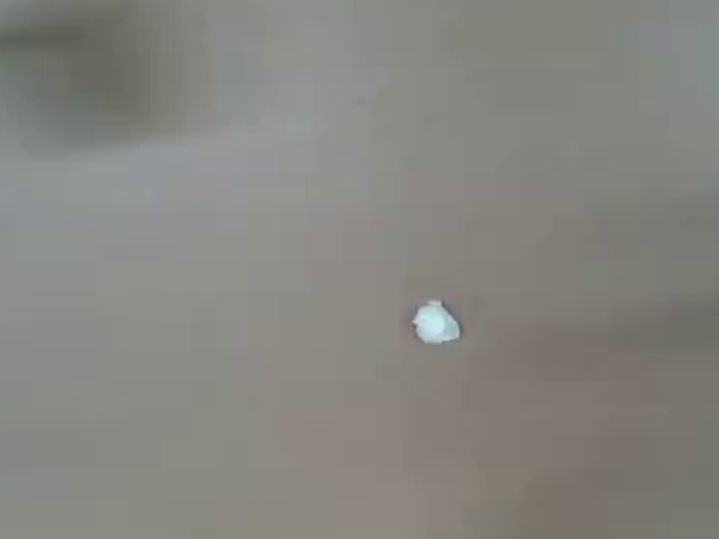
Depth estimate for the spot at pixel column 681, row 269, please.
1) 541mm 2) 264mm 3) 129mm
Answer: 1
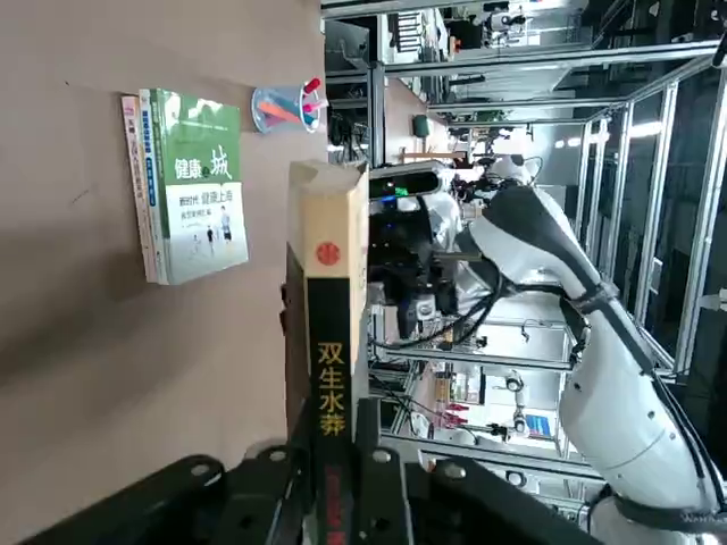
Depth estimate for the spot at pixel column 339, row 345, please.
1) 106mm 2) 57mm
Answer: 1
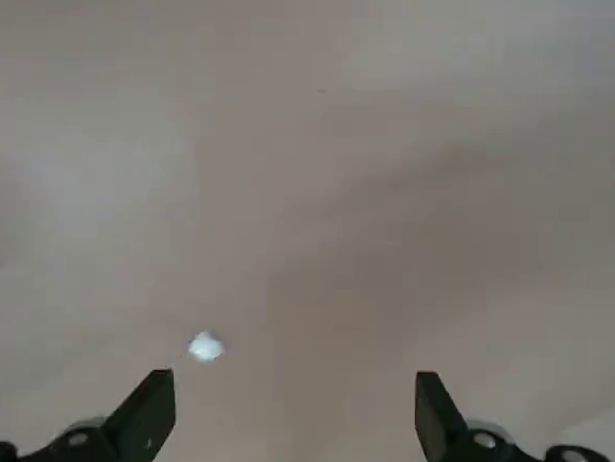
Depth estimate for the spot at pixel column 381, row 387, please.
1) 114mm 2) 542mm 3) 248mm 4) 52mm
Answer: 2
